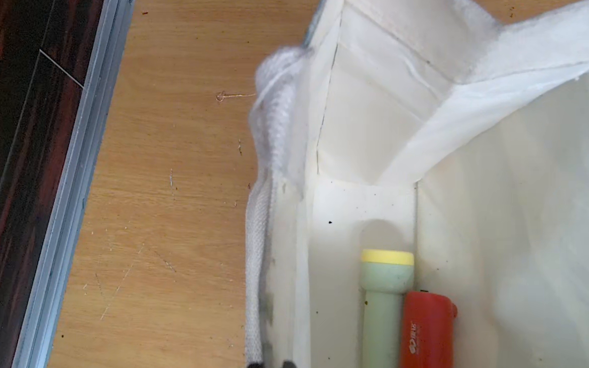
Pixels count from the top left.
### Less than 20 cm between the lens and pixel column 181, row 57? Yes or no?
no

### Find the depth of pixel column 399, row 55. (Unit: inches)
Looks like 5 in.

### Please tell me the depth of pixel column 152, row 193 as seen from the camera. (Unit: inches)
The camera is 14 in from pixel column 152, row 193.

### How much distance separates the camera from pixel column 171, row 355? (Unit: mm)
It's about 324 mm away.

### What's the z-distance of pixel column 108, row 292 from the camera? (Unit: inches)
I'd say 14 in.

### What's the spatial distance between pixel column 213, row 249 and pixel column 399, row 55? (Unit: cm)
About 27 cm, straight-line.

